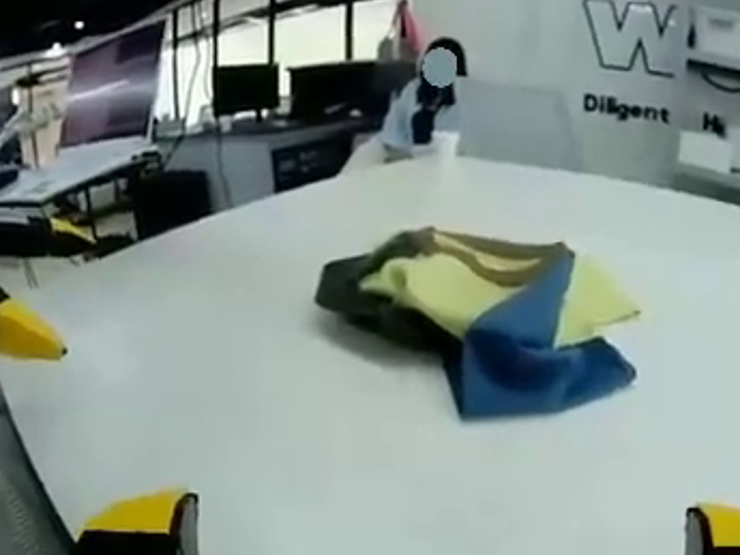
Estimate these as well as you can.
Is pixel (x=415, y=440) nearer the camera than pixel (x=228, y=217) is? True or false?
True.
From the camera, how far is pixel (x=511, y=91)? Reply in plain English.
It's about 1.327 m away.
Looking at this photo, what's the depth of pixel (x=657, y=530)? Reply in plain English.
0.172 m.
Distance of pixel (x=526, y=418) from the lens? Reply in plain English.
Somewhere near 0.269 m.
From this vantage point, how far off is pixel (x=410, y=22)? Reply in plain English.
Estimated at 2.479 m.
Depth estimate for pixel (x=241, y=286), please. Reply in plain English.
About 0.478 m from the camera.
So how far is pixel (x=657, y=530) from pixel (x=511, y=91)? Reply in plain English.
About 1.403 m, straight-line.
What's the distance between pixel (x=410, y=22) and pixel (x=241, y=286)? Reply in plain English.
Best guess: 2.576 m.
